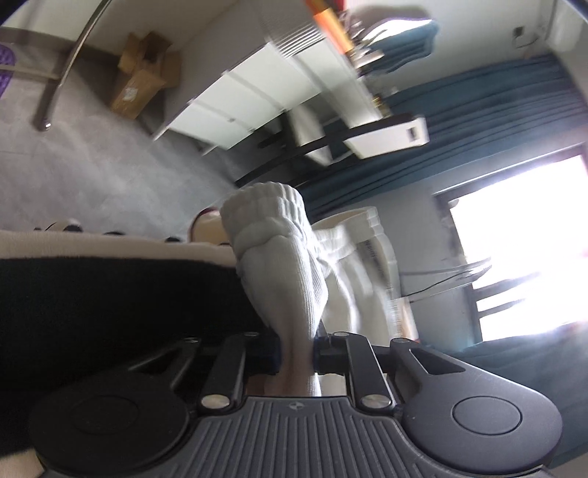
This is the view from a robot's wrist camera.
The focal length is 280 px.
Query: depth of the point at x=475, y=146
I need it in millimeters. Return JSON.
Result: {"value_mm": 1463}
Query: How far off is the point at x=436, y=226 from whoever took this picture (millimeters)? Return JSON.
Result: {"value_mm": 1703}
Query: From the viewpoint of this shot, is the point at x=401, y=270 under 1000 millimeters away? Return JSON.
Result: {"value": false}
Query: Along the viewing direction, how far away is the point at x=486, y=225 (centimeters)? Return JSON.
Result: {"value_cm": 164.4}
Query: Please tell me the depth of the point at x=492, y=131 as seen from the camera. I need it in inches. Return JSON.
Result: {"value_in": 54.2}
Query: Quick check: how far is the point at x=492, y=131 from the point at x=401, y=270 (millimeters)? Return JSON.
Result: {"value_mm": 1200}
